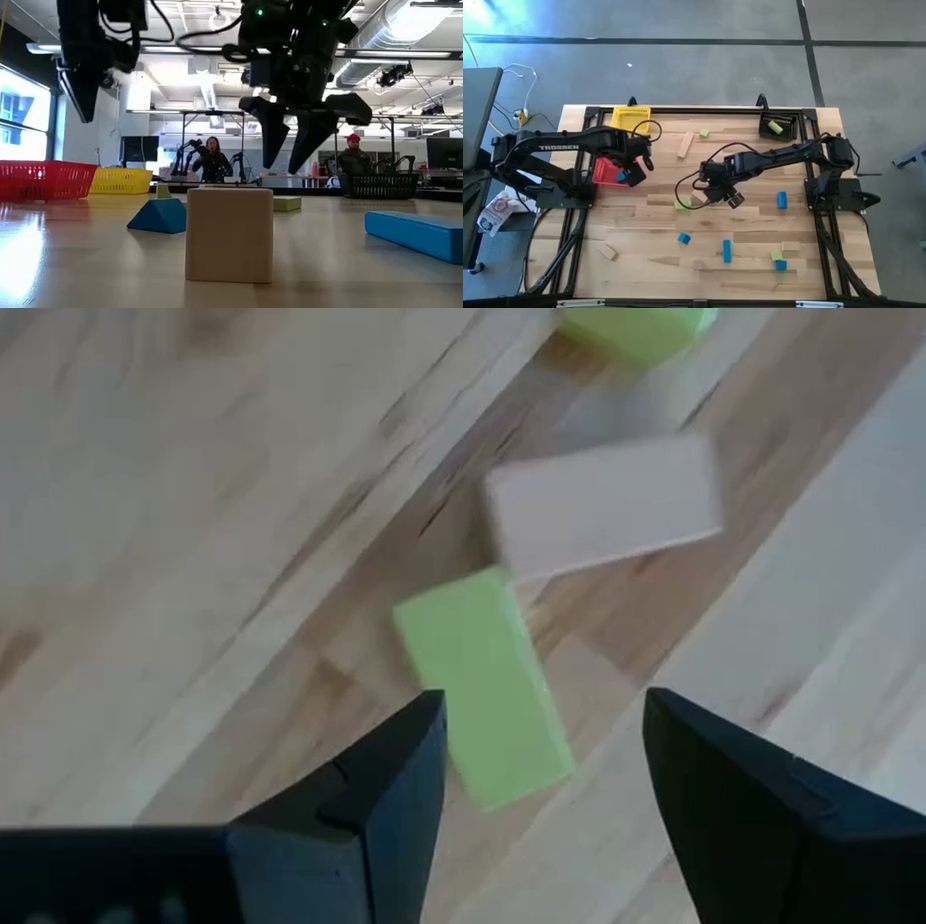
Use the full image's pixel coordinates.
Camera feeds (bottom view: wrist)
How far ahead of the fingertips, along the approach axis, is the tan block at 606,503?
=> 61 millimeters forward.
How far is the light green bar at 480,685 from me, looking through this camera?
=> Looks like 155 millimeters.
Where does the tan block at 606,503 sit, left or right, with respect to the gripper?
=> That's right.
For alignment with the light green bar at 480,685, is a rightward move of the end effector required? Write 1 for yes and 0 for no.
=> 0
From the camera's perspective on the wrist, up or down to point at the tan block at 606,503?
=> Up in the wrist-cam view.
